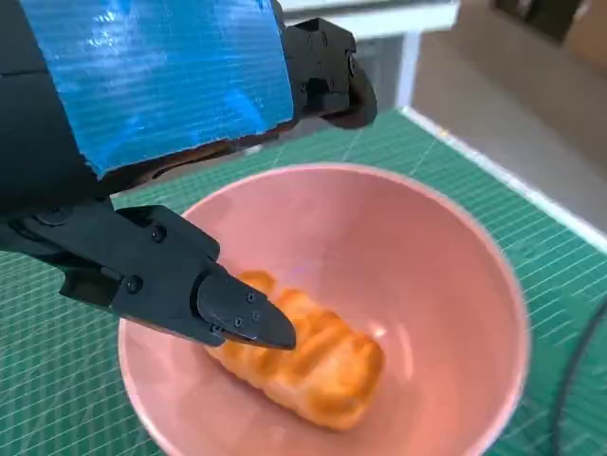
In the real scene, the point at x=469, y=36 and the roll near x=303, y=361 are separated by 304 cm, point to point.
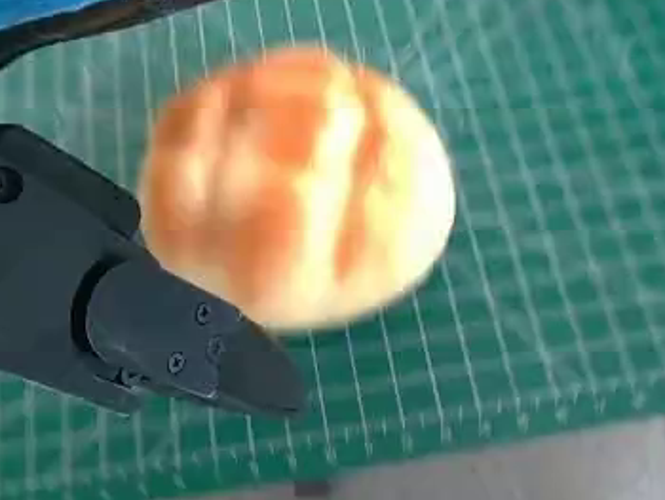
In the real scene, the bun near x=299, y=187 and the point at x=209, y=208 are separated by 2 cm, point to point.
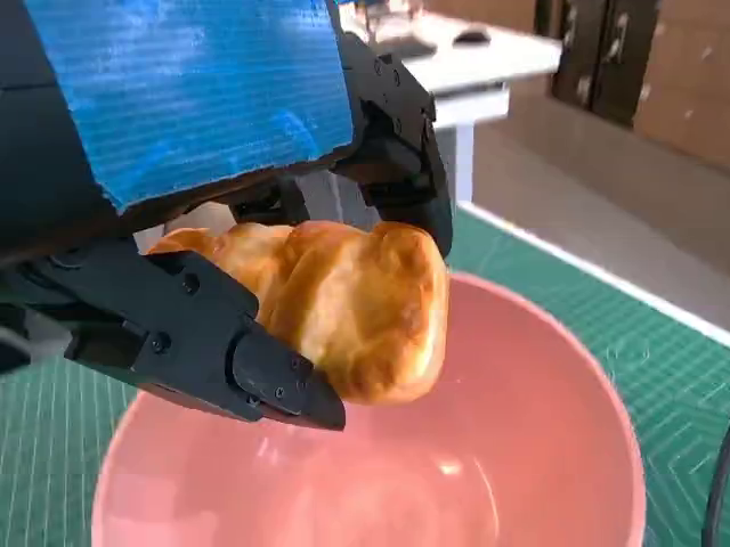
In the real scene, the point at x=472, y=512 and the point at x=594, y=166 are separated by 240 cm, point to point.
